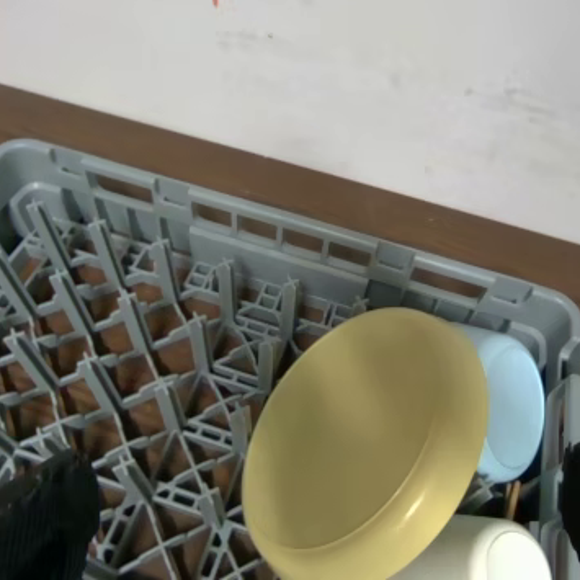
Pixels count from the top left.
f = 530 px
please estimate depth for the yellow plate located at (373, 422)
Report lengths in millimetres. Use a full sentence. The yellow plate located at (373, 422) lies at roughly 302 mm from the camera.
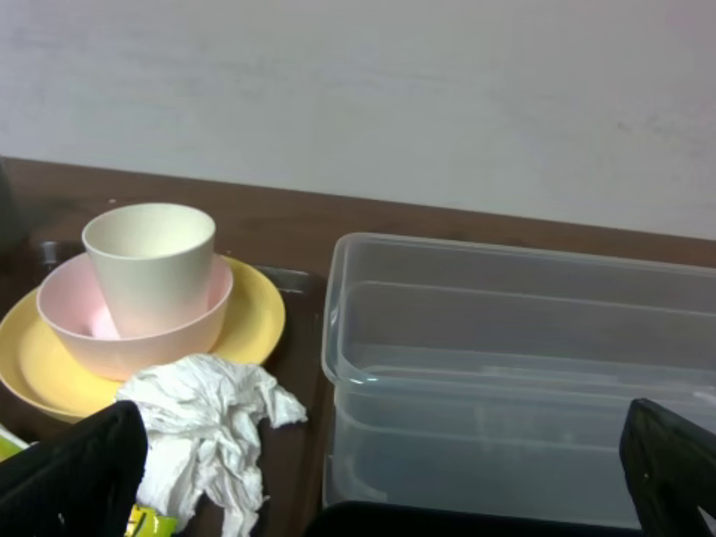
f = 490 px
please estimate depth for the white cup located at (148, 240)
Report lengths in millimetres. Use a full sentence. The white cup located at (148, 240) lies at roughly 316 mm from the camera.
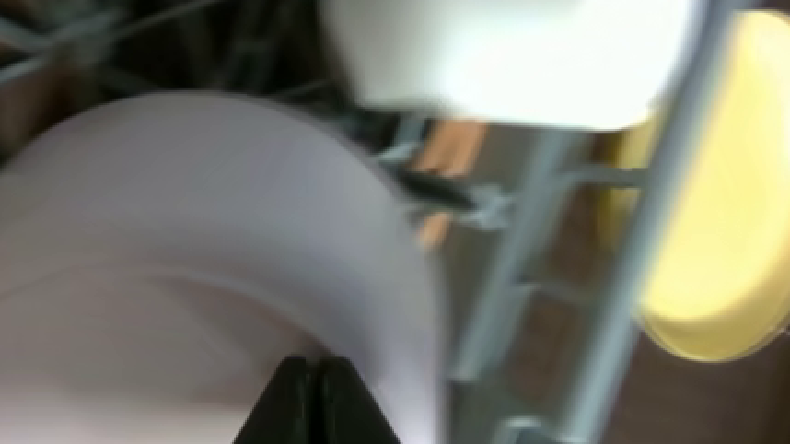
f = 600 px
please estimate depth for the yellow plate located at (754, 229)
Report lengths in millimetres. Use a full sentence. The yellow plate located at (754, 229) lies at roughly 354 mm from the camera.
